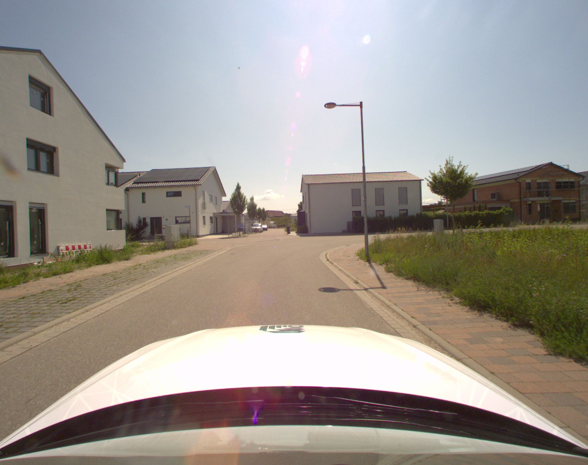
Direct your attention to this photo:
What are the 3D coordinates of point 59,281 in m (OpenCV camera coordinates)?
(-6.31, 1.29, 6.92)

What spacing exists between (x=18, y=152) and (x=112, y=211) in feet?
21.9

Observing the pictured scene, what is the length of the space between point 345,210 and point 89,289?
29579mm

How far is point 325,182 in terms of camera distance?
32.9m

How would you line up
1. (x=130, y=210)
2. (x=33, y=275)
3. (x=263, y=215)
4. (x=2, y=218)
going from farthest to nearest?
(x=263, y=215)
(x=130, y=210)
(x=2, y=218)
(x=33, y=275)

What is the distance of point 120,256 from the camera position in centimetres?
1123

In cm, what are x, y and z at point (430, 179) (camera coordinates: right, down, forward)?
(1129, -434, 2300)

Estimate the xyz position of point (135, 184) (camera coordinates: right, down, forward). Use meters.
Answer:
(-18.62, -5.49, 30.29)

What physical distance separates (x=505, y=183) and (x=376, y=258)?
38855 mm

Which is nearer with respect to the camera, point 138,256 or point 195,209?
point 138,256

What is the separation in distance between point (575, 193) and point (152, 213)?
180 feet

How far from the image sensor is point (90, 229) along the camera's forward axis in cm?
1452

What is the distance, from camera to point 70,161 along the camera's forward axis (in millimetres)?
13136

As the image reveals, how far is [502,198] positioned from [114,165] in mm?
46383

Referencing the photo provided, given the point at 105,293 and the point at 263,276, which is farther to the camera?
the point at 263,276

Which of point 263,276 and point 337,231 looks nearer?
point 263,276

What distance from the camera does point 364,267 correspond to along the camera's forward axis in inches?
371

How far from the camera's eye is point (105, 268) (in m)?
8.98

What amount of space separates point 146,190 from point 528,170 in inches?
1940

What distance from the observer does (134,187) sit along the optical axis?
29.3 meters

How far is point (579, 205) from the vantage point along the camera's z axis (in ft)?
127

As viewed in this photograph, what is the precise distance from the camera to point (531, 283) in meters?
4.50

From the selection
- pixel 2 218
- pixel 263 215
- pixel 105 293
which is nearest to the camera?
pixel 105 293
